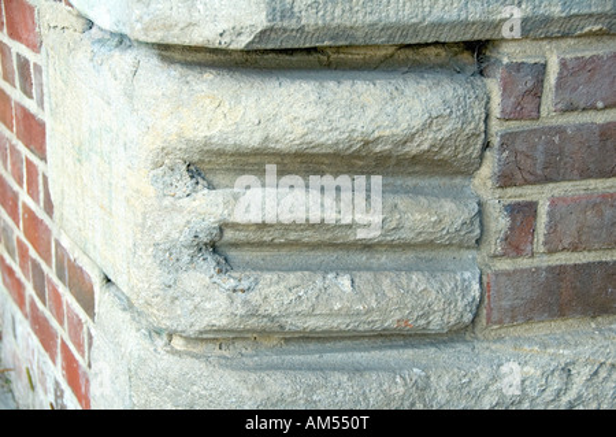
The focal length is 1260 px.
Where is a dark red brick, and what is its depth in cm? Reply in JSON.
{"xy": [43, 329], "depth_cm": 173.9}
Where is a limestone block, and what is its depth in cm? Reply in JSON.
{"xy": [251, 125], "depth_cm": 117.3}
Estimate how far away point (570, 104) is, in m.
1.23
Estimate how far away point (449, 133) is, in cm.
121.8
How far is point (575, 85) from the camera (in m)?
1.22
